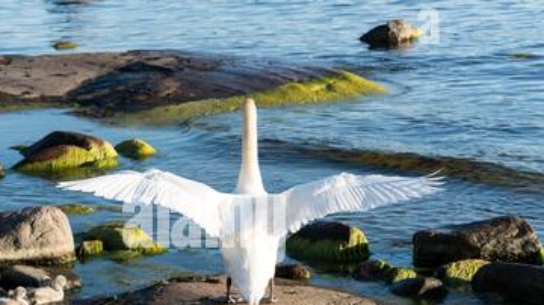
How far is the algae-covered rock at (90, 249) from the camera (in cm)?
1556.2
